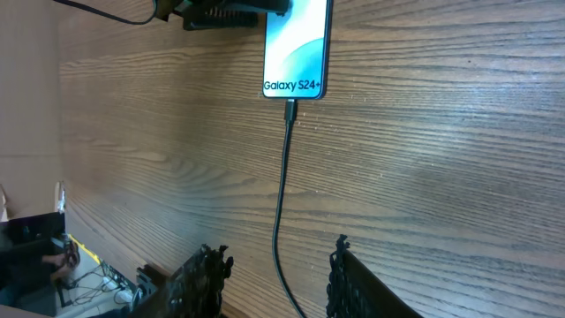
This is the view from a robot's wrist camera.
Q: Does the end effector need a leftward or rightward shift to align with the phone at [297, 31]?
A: Right
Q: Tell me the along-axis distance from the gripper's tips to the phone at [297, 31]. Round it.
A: ~9 inches
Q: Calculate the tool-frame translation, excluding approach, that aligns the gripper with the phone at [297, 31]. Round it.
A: 1 inch to the right, 3 inches up
